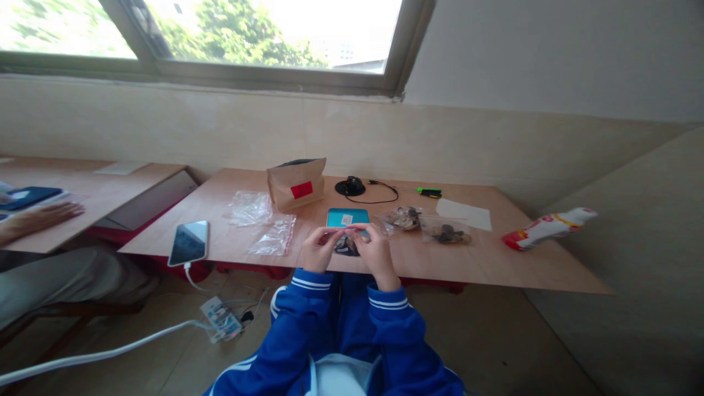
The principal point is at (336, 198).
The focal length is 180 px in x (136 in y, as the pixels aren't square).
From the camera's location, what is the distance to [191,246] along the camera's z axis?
464 mm

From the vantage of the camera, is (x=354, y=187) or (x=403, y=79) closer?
(x=403, y=79)

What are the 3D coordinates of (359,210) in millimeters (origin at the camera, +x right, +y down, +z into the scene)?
(76, 51, 576)

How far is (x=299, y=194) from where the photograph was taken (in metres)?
0.551

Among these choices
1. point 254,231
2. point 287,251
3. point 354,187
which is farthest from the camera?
point 354,187

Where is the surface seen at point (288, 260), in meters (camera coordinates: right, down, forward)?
(-0.123, 0.210, 0.450)

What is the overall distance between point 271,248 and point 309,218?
16.3cm

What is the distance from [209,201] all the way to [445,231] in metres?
0.783

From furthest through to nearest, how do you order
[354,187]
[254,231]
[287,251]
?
1. [354,187]
2. [254,231]
3. [287,251]

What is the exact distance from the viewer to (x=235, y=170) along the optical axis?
2.594ft

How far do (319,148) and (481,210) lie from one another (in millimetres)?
667

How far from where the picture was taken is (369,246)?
314mm

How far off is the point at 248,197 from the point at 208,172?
394mm

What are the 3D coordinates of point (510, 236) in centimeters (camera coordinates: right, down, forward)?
(51.0, 14.6, 51.3)

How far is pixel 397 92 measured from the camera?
522 millimetres

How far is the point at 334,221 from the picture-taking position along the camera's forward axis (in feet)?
1.754

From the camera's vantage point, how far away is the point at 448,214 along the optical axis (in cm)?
61.3

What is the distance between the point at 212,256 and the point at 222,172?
0.520 metres

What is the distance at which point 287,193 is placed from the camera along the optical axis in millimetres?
531

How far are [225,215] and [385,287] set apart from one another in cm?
53.1

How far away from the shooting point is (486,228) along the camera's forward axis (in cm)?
56.5
